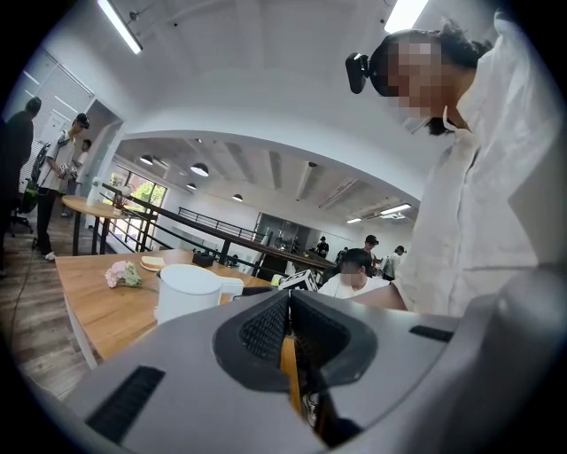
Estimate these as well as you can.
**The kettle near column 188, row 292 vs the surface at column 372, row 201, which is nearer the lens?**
the kettle near column 188, row 292

